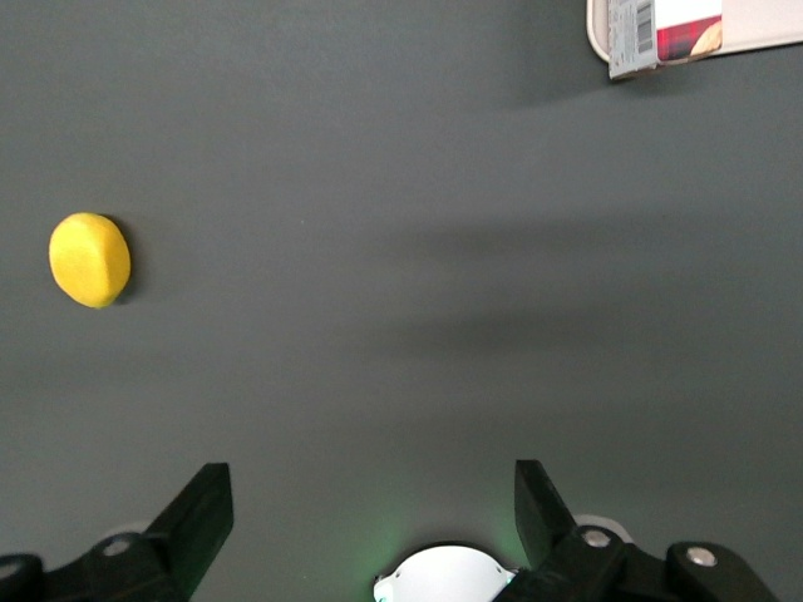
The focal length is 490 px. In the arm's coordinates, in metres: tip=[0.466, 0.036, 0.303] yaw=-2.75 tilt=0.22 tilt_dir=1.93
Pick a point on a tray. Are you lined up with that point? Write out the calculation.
Tray: at (764, 25)
Where the gripper would land: (391, 238)
Offset right in the picture ≈ 0.288 m
Offset up in the picture ≈ 0.168 m
Picture right, in the arm's axes = (cos(yaw), sin(yaw)) = (cos(-2.75), sin(-2.75)) = (-0.924, -0.382)
Picture up, in the arm's axes = (-sin(yaw), cos(yaw)) = (0.382, -0.924)
Move = offset right × picture right + offset up × picture up = 0.288 × (-0.924, -0.382) + 0.168 × (0.382, -0.924) = (-0.202, -0.265) m
Target = tip + move = (0.466, 0.036) + (-0.202, -0.265) = (0.264, -0.229) m
Length of the move = √((-0.202)² + (-0.265)²) = 0.333 m
Lined up (within 0.02 m)? 0.333 ≥ 0.02, so no
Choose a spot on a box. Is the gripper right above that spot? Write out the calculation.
Box: at (653, 38)
Where the gripper would land: (391, 238)
Offset right in the picture ≈ 0.175 m
Offset up in the picture ≈ 0.153 m
Picture right, in the arm's axes = (cos(yaw), sin(yaw)) = (cos(-2.75), sin(-2.75)) = (-0.924, -0.382)
Picture up, in the arm's axes = (-sin(yaw), cos(yaw)) = (0.382, -0.924)
Move = offset right × picture right + offset up × picture up = 0.175 × (-0.924, -0.382) + 0.153 × (0.382, -0.924) = (-0.103, -0.208) m
Target = tip + move = (0.466, 0.036) + (-0.103, -0.208) = (0.363, -0.172) m
Length of the move = √((-0.103)² + (-0.208)²) = 0.232 m
Lined up (within 0.02 m)? 0.232 ≥ 0.02, so no
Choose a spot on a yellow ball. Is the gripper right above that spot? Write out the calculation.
Yellow ball: at (87, 261)
Where the gripper would land: (391, 238)
Offset right in the picture ≈ -0.261 m
Offset up in the picture ≈ -0.008 m
Picture right, in the arm's axes = (cos(yaw), sin(yaw)) = (cos(-2.75), sin(-2.75)) = (-0.924, -0.382)
Picture up, in the arm's axes = (-sin(yaw), cos(yaw)) = (0.382, -0.924)
Move = offset right × picture right + offset up × picture up = -0.261 × (-0.924, -0.382) + (-0.008) × (0.382, -0.924) = (0.238, 0.107) m
Target = tip + move = (0.466, 0.036) + (0.238, 0.107) = (0.704, 0.143) m
Length of the move = √(0.238² + 0.107²) = 0.261 m
Lined up (within 0.02 m)? 0.261 ≥ 0.02, so no
